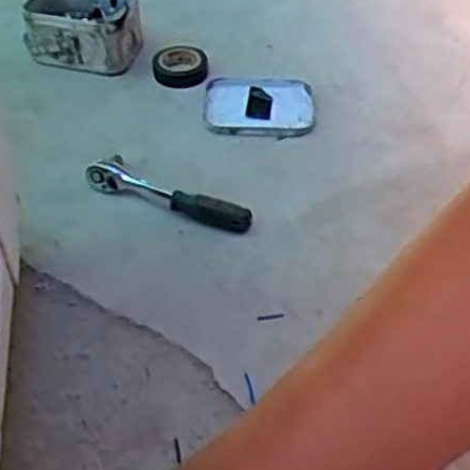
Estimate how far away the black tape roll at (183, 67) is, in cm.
79.3
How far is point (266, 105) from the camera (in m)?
0.75
